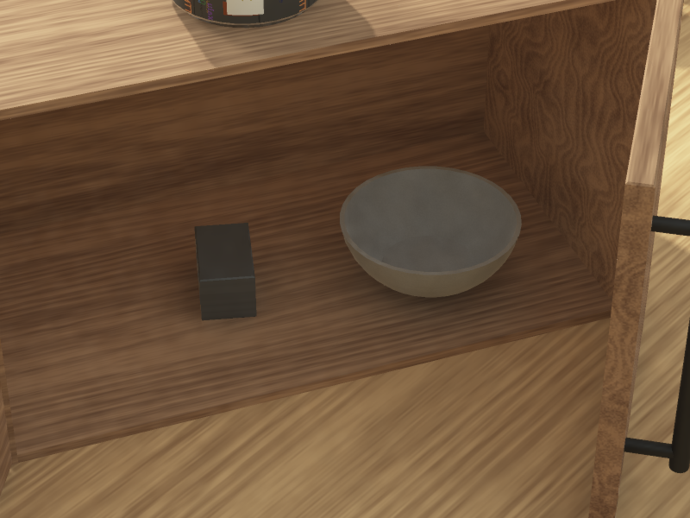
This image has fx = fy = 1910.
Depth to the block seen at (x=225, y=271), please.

45.5 in

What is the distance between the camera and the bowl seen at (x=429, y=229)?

48.4 in

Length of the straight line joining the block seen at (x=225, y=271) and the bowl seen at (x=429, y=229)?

5.9 in

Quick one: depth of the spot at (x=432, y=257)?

47.7 in

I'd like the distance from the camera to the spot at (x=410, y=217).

48.4 in

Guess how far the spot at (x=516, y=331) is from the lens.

45.7 in

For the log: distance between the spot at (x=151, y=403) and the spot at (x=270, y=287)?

4.9 in

